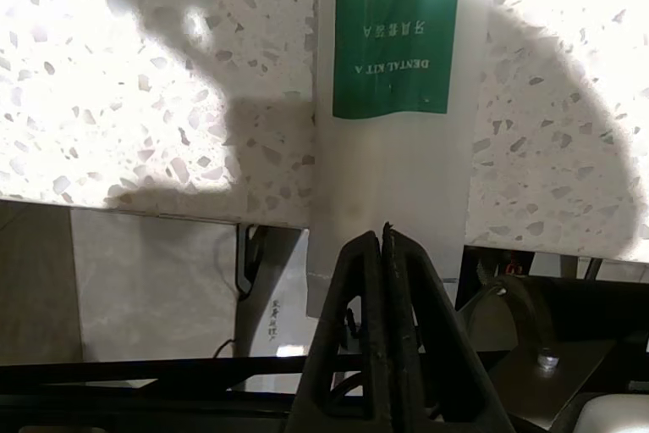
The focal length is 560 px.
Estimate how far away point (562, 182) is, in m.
0.148
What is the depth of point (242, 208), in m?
0.146
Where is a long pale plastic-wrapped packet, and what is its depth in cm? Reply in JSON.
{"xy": [400, 13], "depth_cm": 12.0}
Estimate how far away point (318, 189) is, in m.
0.142
